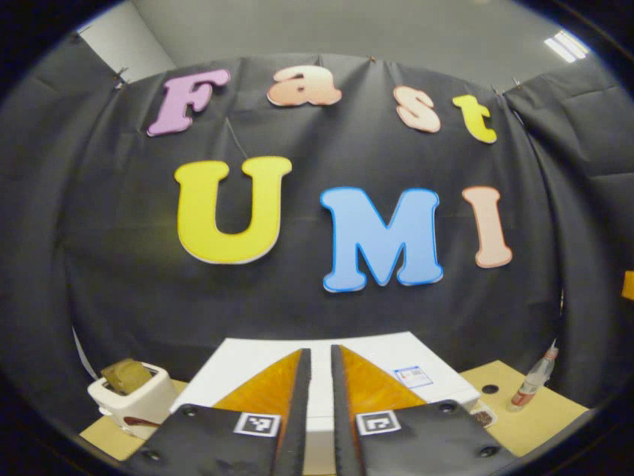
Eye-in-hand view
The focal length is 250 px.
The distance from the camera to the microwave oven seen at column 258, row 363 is 38.4 cm.
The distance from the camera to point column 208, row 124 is 62.6 cm.
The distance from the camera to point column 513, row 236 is 66.5 cm.
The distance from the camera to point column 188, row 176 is 58.9 cm.
